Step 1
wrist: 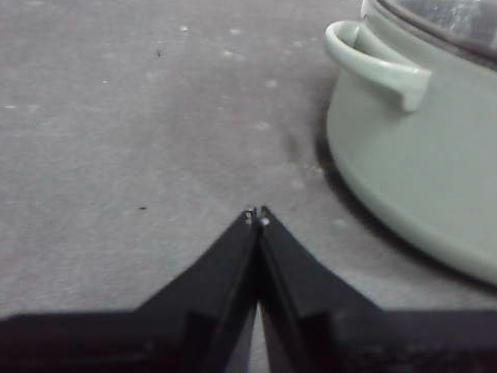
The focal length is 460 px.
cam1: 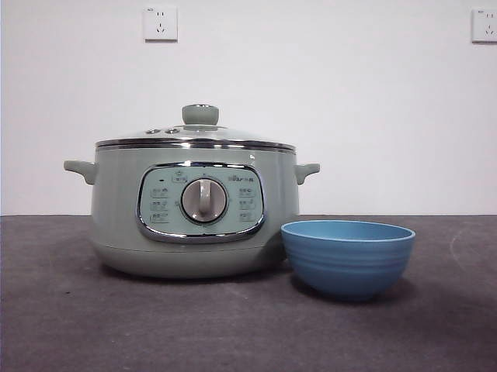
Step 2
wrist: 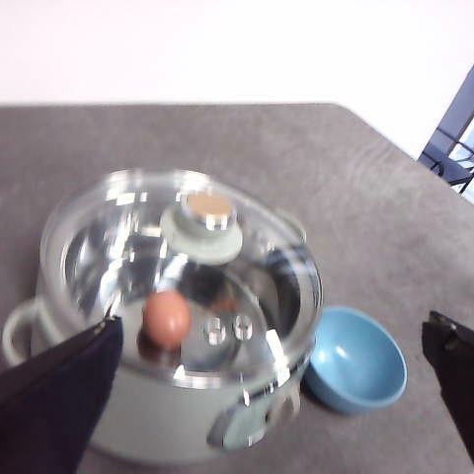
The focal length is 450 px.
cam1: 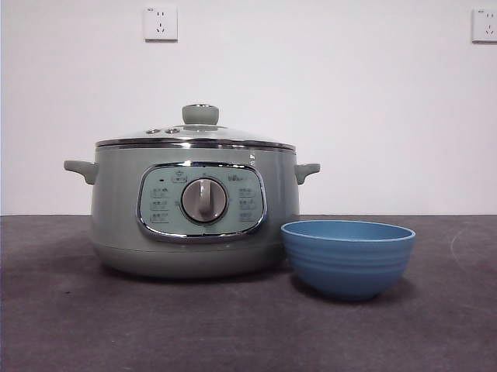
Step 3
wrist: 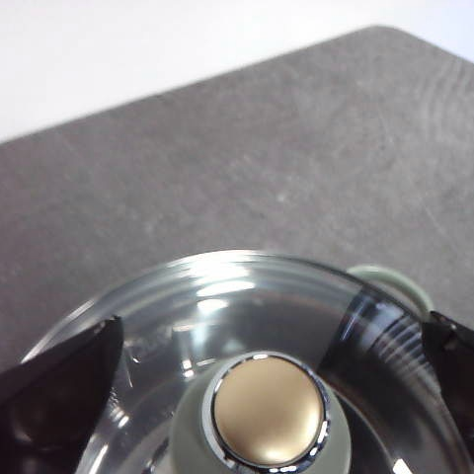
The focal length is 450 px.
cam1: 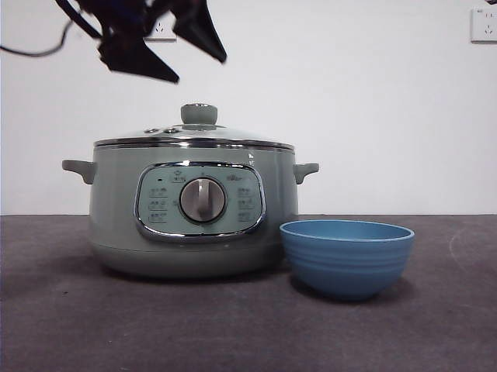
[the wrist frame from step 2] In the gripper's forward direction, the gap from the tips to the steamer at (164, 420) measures 0.143 meters.
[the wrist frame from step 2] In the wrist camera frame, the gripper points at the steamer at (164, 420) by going down.
